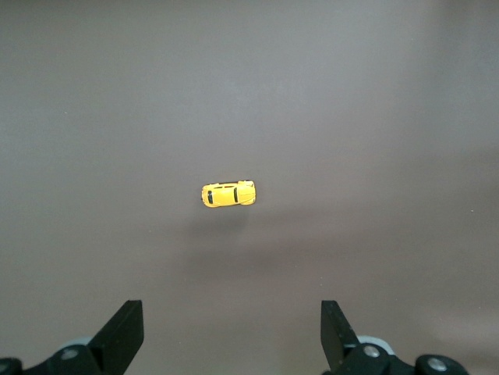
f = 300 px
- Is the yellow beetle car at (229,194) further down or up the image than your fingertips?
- up
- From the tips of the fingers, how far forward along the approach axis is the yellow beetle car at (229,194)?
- approx. 16.4in
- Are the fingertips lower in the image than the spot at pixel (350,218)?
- yes
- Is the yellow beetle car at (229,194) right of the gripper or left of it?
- left
